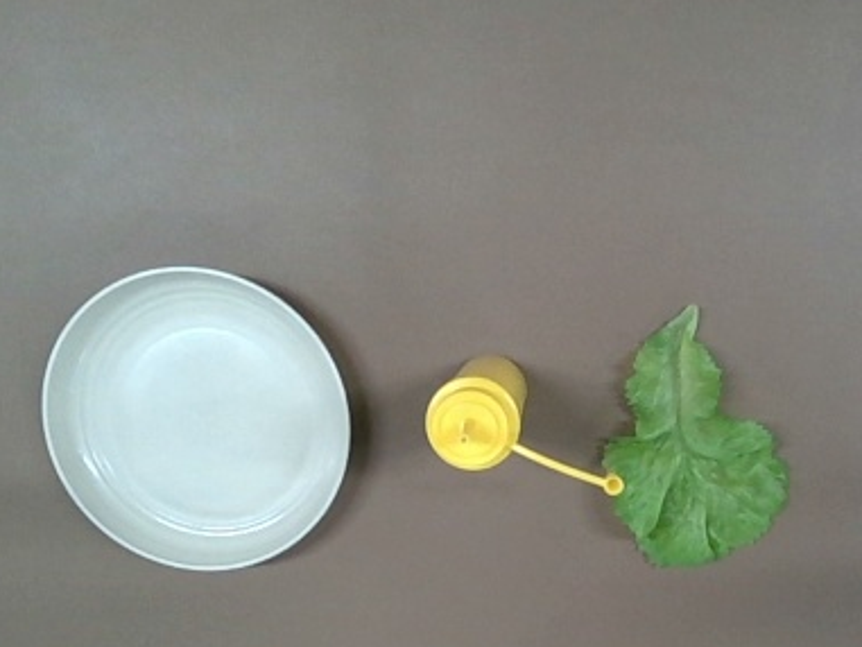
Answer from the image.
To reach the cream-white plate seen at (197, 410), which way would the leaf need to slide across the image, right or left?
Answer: Left.
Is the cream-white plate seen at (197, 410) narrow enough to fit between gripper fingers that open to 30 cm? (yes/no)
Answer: Yes.
